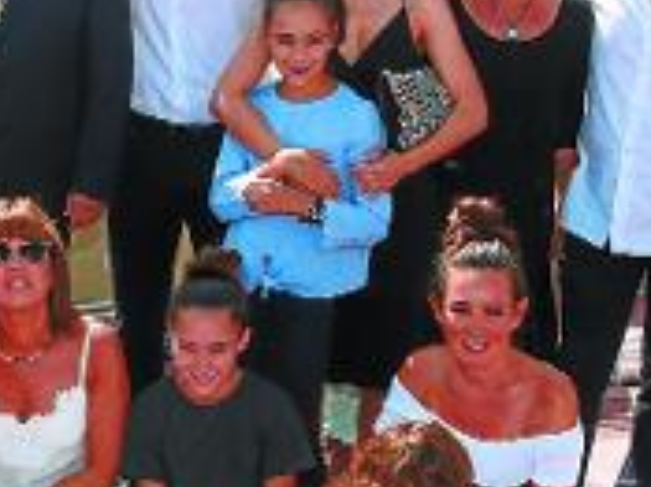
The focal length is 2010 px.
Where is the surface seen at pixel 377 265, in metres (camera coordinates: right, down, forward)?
(0.12, 0.05, 4.61)

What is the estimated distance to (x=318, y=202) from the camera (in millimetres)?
4274

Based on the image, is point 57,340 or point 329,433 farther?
point 329,433

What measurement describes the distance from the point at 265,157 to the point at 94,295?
3.27 metres

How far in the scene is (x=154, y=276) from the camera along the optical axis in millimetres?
4734

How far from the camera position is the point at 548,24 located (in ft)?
14.6

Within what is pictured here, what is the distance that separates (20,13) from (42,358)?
0.79 meters

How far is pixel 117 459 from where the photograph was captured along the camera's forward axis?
4.15 m

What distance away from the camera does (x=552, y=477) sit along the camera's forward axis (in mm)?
3992

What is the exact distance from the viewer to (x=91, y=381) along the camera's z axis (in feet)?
13.5

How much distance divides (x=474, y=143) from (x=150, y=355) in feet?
3.04

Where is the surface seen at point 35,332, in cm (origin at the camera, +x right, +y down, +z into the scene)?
(-59, 18, 407)

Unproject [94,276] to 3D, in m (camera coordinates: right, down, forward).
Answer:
(-0.85, 0.12, 7.38)

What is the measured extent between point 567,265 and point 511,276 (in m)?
0.79

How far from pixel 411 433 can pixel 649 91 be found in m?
1.24

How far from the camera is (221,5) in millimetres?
4483

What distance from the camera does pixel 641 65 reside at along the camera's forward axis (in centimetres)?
443

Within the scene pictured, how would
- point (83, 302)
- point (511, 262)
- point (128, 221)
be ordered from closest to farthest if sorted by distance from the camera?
point (511, 262) < point (128, 221) < point (83, 302)

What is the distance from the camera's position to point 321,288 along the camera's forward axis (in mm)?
4357

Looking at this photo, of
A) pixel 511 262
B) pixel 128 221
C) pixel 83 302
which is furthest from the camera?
pixel 83 302

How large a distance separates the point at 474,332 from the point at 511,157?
740mm

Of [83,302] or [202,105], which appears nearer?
[202,105]

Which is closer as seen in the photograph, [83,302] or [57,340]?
[57,340]
